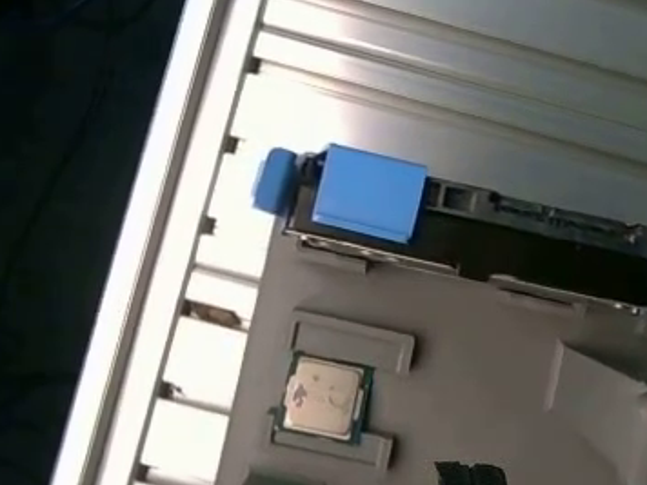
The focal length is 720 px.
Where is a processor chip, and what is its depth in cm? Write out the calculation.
Position in the image: (324, 402)
Endpoints: (285, 390), (364, 406)
Span in the image = √((364 − 285)² + (406 − 390)²) = 81 px
Actual span ≈ 3.6 cm
Distance from the camera = focal length × actual span / span in the image = 720 × 3.6 / 81 = 32.0 cm
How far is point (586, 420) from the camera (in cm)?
27.4
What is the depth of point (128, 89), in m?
1.140
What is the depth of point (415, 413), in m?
0.333
